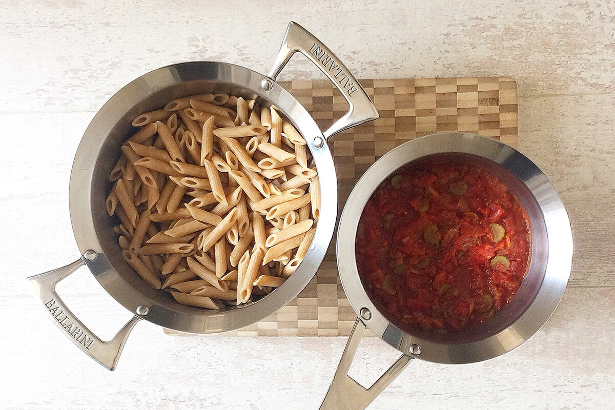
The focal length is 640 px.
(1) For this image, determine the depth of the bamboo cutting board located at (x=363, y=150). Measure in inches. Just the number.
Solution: 24.5
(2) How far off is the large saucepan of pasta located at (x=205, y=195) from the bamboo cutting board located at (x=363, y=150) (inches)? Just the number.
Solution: 6.2
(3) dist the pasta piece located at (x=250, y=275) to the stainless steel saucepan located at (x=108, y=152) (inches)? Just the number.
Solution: 6.8
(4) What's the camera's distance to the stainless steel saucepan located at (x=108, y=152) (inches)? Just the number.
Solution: 23.2
